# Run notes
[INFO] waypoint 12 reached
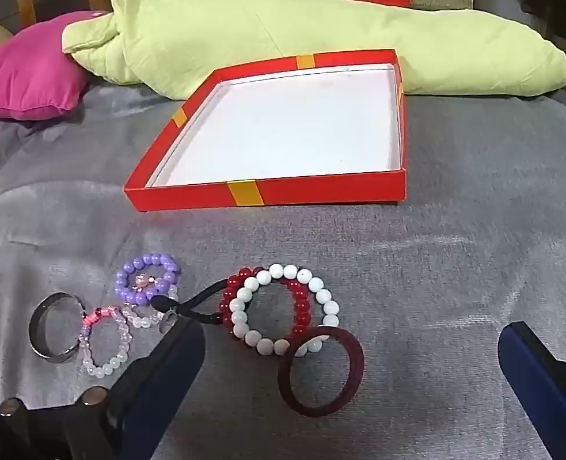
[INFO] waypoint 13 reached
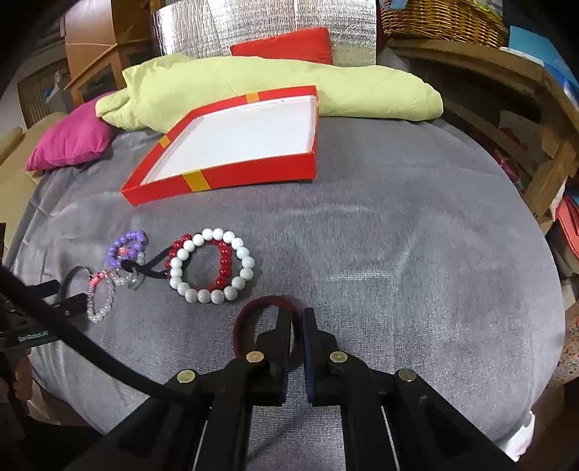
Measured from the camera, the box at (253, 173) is 8.3 inches away.
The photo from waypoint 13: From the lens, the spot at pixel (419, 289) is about 5.7 inches away.
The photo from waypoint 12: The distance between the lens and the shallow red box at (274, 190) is 11.1 inches.
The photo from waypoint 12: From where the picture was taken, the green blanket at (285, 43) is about 17.9 inches away.
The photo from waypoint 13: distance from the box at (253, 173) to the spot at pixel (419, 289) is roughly 7.2 inches
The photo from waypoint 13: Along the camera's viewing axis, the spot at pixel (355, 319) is 5.4 inches out.
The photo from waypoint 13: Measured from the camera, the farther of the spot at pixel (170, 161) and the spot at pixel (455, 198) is the spot at pixel (170, 161).
